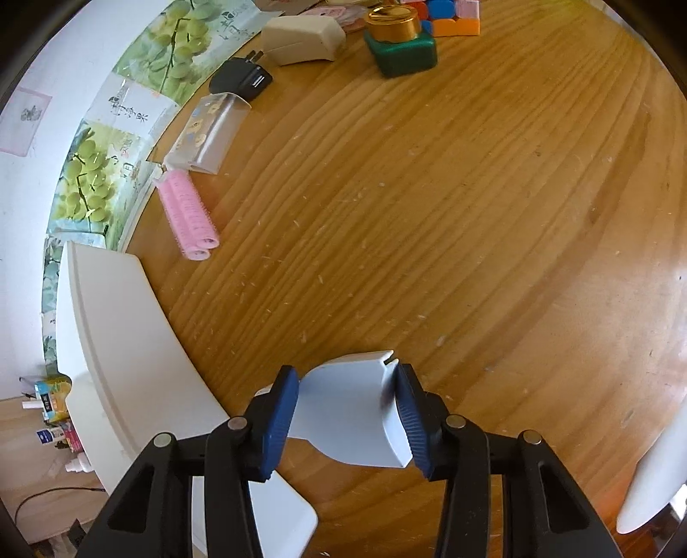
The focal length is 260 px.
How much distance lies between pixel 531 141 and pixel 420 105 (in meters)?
0.07

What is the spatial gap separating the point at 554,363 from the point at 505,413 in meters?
0.04

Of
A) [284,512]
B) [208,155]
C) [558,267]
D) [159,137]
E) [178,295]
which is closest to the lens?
[558,267]

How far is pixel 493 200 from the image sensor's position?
10.8 centimetres

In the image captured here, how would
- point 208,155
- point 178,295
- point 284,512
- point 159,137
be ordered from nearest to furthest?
point 284,512
point 208,155
point 178,295
point 159,137

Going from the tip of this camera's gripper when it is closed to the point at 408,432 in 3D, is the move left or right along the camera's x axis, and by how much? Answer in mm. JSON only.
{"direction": "right", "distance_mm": 22}

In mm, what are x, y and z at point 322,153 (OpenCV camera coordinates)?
(-14, -86, 136)

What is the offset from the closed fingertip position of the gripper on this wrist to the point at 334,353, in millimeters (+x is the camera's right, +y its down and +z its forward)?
(-8, -10, 9)

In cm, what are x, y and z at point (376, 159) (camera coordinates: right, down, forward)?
(1.6, -7.6, 12.7)

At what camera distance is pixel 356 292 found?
0.13m

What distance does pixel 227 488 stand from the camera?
4.8 centimetres

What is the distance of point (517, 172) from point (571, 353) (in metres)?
0.10

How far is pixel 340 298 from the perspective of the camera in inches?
5.35

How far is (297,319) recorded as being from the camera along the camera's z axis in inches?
5.68

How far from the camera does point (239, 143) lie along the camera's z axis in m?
0.16

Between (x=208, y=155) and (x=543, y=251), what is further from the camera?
(x=208, y=155)

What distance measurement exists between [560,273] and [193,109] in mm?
329

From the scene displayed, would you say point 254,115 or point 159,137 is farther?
point 159,137

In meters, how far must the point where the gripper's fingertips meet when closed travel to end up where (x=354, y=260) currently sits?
0.06

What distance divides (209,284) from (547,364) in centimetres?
21.0

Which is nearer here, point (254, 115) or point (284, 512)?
point (284, 512)

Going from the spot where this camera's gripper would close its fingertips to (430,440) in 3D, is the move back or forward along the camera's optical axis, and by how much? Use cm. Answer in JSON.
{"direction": "back", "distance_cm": 6.0}

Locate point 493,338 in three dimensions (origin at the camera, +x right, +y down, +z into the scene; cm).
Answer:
(6.9, 1.7, 11.2)

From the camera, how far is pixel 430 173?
118 mm

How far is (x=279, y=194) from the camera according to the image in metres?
0.15

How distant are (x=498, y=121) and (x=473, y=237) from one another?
7.3cm

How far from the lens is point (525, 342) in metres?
0.11
